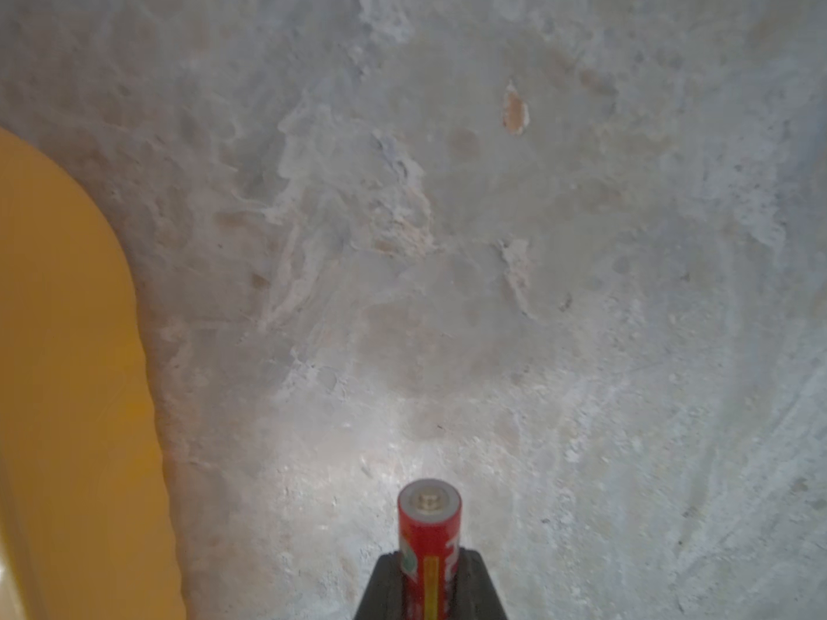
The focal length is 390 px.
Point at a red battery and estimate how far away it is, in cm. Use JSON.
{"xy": [429, 504], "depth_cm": 8.5}
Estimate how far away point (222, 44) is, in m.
0.10
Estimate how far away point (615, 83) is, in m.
0.11
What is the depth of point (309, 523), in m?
0.15
